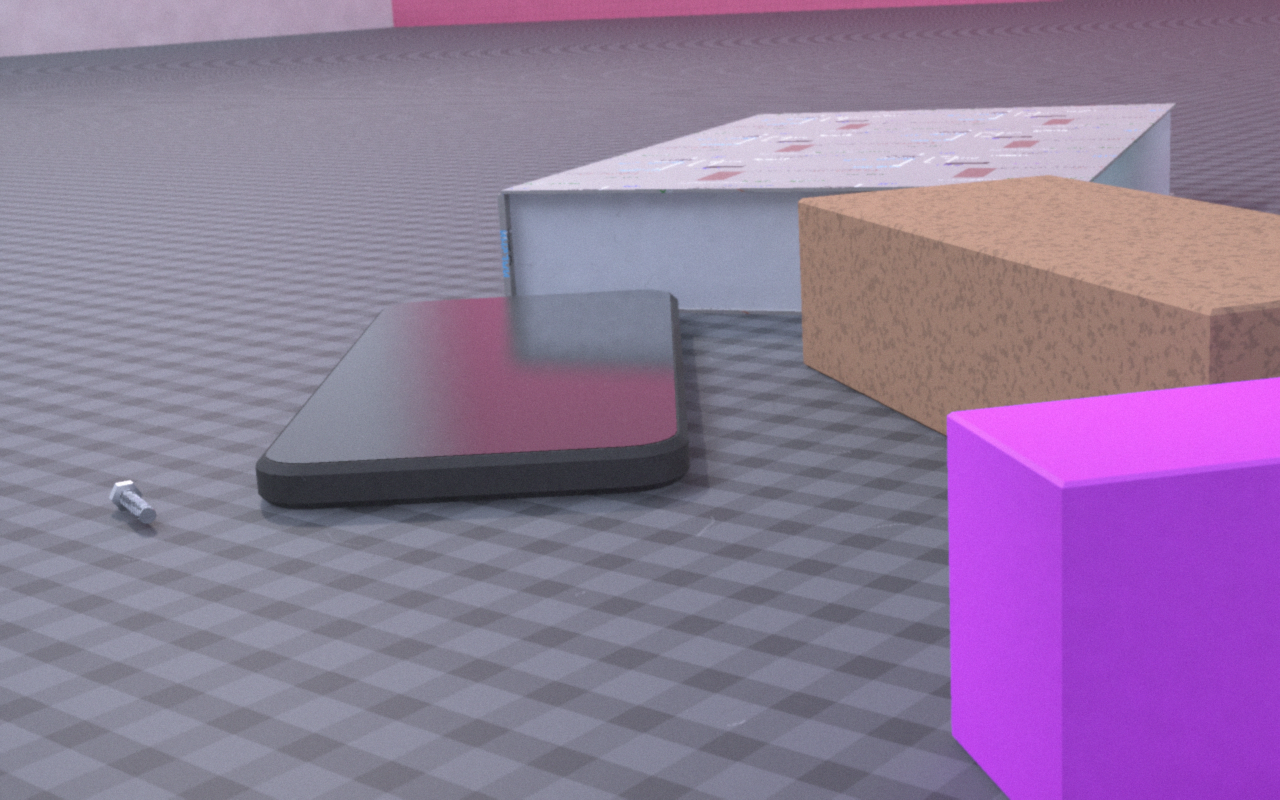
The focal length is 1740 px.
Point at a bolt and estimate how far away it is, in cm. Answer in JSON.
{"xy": [132, 501], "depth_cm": 29.9}
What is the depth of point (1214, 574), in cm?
16.6
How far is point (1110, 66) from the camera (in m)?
1.352
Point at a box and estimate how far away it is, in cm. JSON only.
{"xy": [1034, 293], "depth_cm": 28.3}
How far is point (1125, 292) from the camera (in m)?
0.257
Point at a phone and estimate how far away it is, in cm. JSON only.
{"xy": [492, 405], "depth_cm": 33.3}
